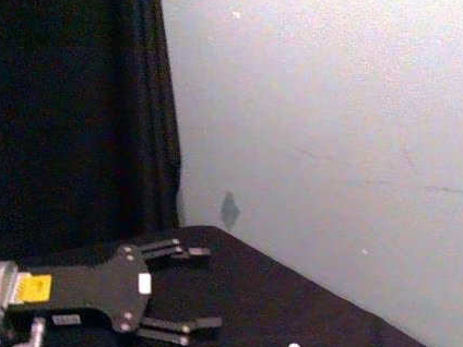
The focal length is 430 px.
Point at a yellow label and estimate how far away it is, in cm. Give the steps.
Position in the image: (35, 287)
Edge pixels: (19, 288), (50, 288)
Apparent span = 50 − 19 = 31 px
Actual span ≈ 2.1 cm
Depth = focal length × actual span ÷ apparent span = 430 × 2.1 ÷ 31 = 29.1 cm
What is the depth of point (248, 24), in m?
0.63
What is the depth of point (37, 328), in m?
0.29
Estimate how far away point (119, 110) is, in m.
0.90
